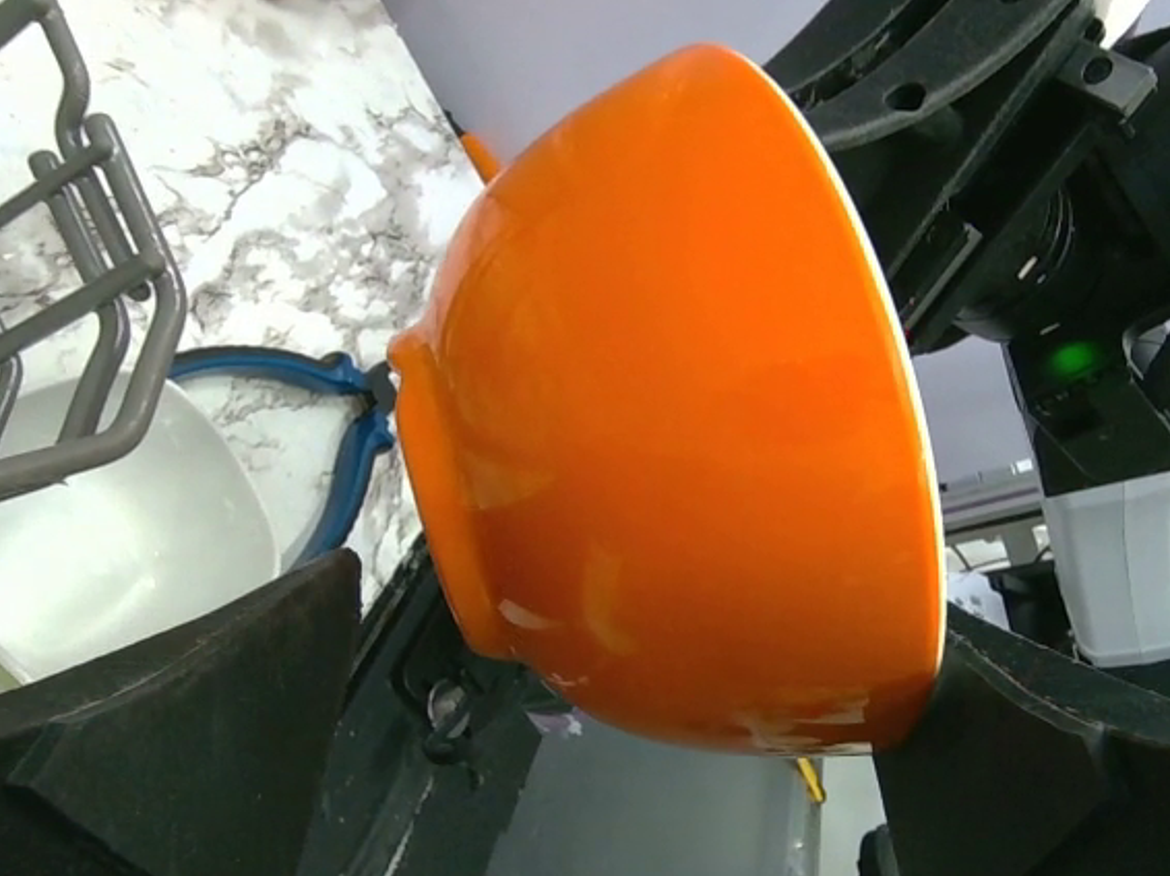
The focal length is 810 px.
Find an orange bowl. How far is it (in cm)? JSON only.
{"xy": [662, 432], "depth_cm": 8.8}
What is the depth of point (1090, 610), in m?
0.405
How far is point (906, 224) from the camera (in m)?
0.192
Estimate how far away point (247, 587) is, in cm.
30.1
